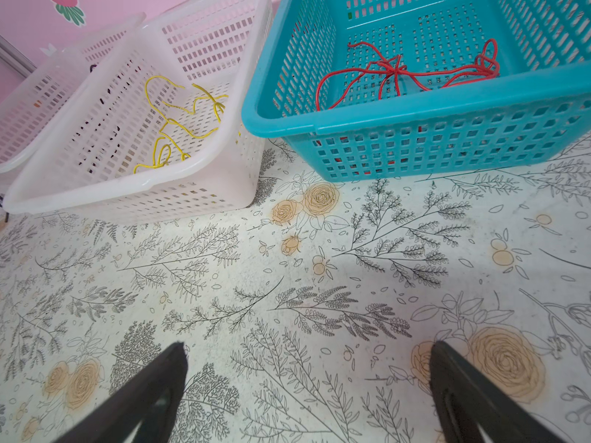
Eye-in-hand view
the teal basket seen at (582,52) offset left or right of the jaws	right 7.9 inches
the teal basket ahead of fingertips along the gripper's pointing direction	5.8 inches
